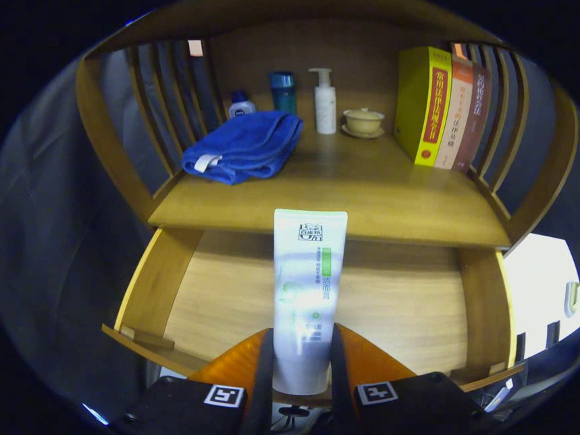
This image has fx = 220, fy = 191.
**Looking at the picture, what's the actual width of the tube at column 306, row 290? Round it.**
4 cm

